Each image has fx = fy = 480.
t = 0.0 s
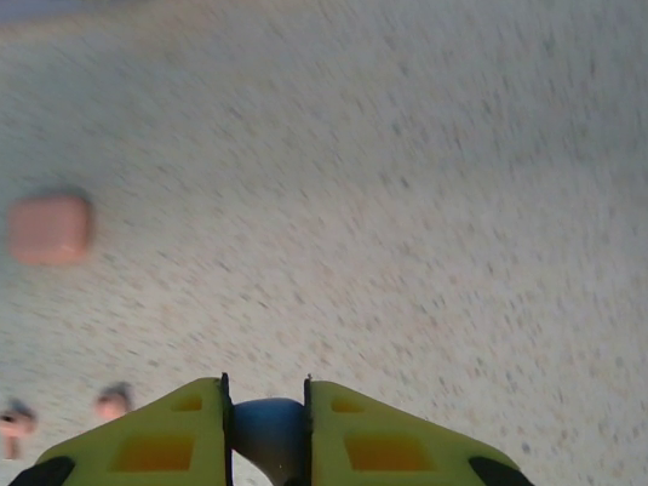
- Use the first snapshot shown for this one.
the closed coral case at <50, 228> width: 0.06 m
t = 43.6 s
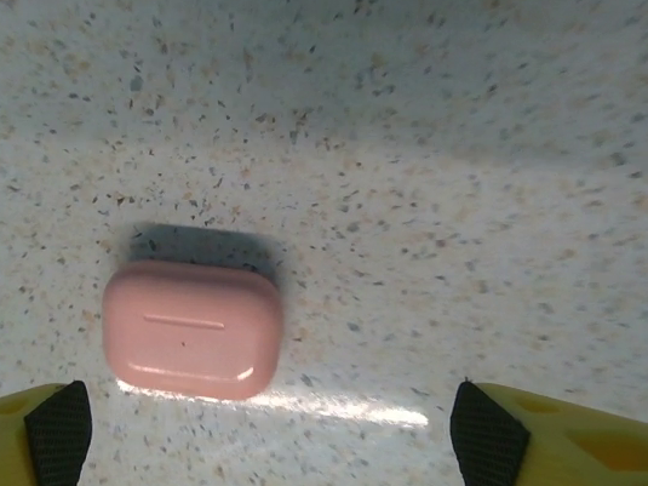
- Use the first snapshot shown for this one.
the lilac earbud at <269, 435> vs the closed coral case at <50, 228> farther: the closed coral case
